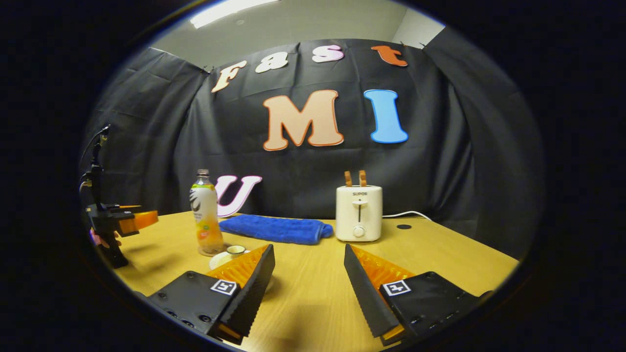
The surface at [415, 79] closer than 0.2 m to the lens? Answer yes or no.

No.

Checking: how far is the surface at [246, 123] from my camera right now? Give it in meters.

The depth is 0.757 m.

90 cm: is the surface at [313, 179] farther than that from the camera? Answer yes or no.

No.

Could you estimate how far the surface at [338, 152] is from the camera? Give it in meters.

0.674 m from the camera.

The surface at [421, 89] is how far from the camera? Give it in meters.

Maybe 0.523 m.

